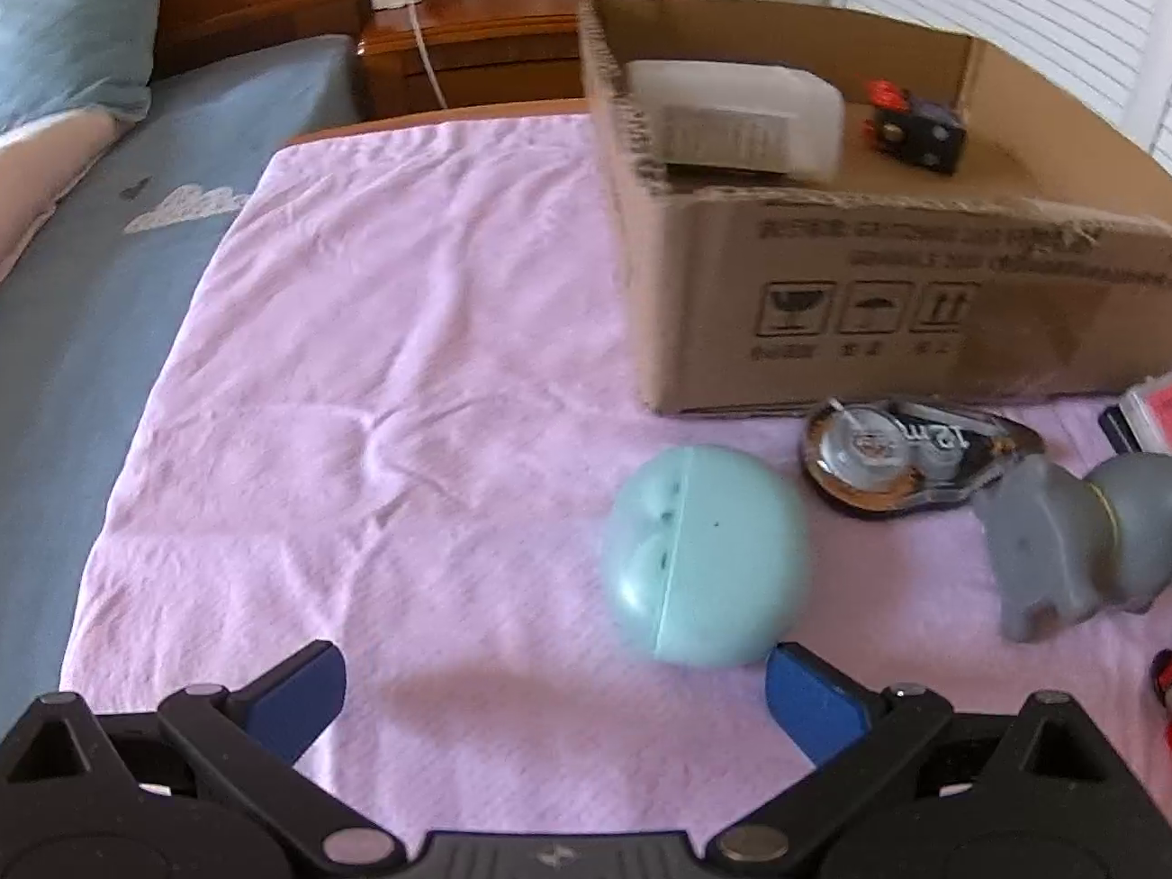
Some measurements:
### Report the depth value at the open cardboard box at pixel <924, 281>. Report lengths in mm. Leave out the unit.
153

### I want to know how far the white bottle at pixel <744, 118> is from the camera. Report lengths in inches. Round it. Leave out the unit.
9

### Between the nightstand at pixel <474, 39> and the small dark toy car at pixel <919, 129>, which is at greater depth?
nightstand

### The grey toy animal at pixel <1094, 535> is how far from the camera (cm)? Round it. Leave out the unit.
12

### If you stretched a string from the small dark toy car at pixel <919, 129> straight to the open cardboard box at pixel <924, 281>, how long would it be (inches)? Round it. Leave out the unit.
7

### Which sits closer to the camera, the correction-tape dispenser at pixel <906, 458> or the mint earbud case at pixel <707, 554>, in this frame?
mint earbud case

